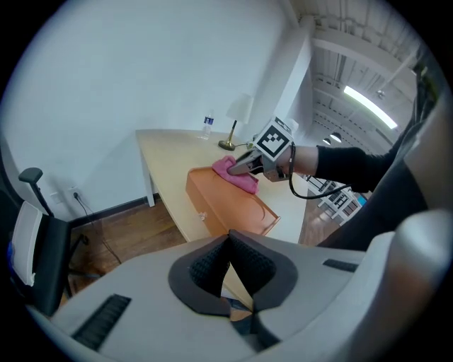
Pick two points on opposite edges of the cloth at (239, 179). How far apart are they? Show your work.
Actual size ~ 15.1 cm
Opposite edges: (218, 159), (255, 194)
Size in the image = sqrt((255 - 218)**2 + (194 - 159)**2) = 51 px
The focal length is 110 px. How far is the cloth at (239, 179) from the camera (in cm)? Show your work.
Distance from the camera = focal length * actual size / size in the image = 110 * 15.1 / 51 = 32.6 cm
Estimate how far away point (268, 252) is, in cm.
6.0
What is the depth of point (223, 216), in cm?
21.0
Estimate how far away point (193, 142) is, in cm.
64.5
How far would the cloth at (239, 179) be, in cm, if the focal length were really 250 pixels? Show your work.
Distance from the camera = focal length * actual size / size in the image = 250 * 15.1 / 51 = 74.0 cm
